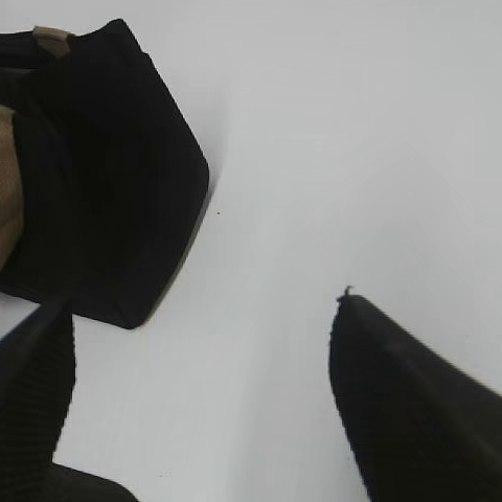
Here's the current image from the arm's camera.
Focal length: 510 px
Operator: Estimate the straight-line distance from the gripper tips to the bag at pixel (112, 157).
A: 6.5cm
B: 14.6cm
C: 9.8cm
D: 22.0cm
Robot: D
